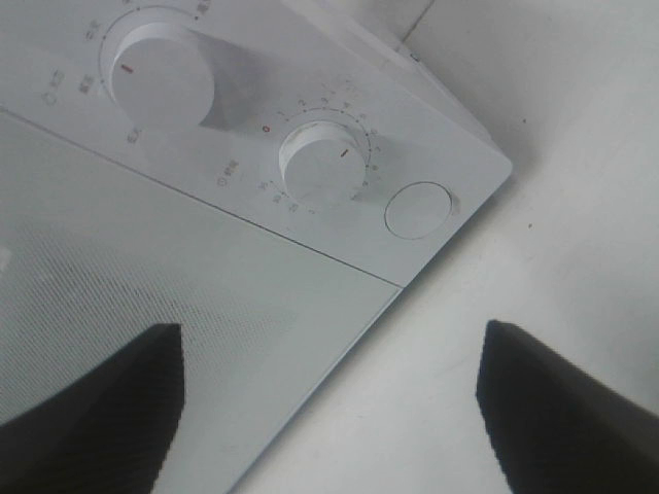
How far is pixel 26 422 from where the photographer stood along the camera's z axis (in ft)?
0.251

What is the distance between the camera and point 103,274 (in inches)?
9.95

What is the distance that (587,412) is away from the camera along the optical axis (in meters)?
0.080

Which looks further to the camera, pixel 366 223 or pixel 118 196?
pixel 366 223

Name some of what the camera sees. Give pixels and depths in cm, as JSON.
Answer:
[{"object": "round door button", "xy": [417, 211], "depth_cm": 26.3}]

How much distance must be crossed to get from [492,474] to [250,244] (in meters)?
0.152

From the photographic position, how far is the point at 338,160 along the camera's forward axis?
0.718 ft

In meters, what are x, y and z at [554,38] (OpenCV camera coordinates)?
(0.132, -0.111, 0.305)

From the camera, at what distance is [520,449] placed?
3.95 inches

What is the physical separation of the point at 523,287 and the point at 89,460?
0.216m

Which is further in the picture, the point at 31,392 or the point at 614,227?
the point at 31,392

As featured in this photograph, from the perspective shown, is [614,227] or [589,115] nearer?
[614,227]

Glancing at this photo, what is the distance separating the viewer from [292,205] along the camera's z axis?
0.812 feet

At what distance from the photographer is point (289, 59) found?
20.7 centimetres

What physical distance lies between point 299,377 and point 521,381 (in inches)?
9.52

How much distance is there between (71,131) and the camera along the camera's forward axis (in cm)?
20.9

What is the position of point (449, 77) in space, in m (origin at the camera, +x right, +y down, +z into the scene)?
(0.087, -0.109, 0.376)

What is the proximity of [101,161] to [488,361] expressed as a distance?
177 mm
